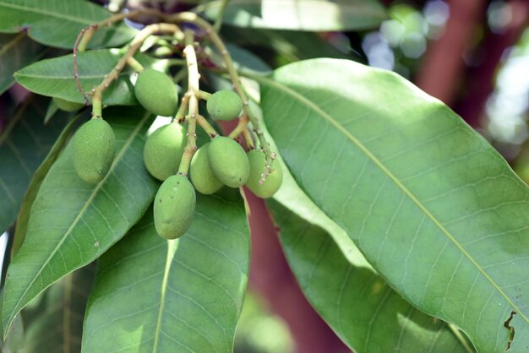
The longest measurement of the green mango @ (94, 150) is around 1.4 in.
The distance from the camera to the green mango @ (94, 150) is 21.3 in.
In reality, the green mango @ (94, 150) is 0.9 in wide.
